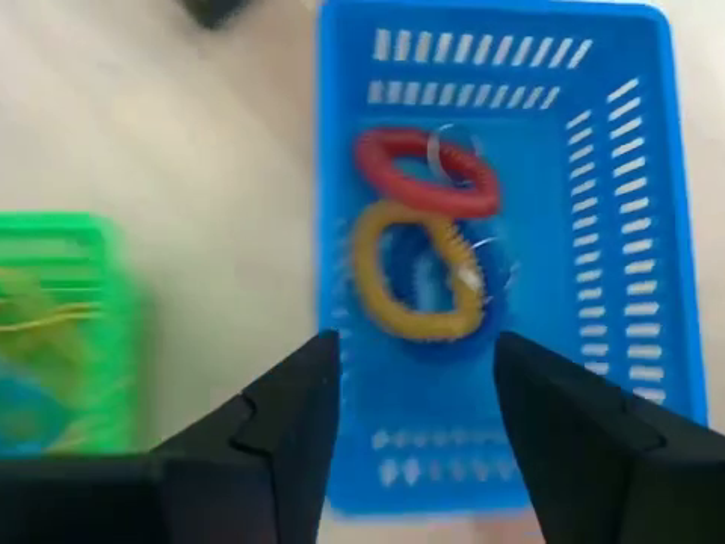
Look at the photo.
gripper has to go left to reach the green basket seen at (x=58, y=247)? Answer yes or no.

yes

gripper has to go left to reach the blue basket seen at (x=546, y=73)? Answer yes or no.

no

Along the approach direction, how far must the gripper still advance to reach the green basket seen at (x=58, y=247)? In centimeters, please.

roughly 4.3 cm

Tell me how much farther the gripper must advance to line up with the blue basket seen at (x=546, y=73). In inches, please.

roughly 4.1 in

